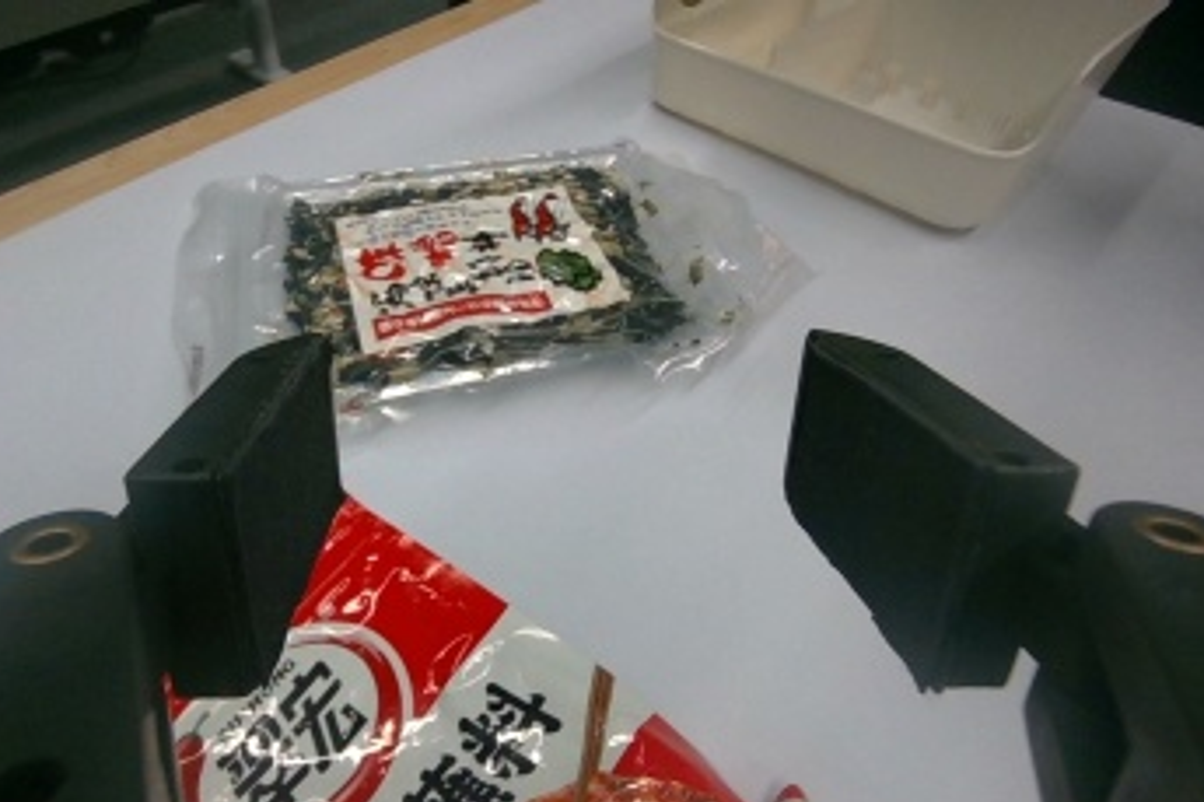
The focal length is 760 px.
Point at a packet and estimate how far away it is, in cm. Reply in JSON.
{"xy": [474, 271], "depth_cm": 34.8}
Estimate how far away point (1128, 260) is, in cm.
39.3
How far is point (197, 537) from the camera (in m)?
0.074
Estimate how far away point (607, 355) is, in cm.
31.9
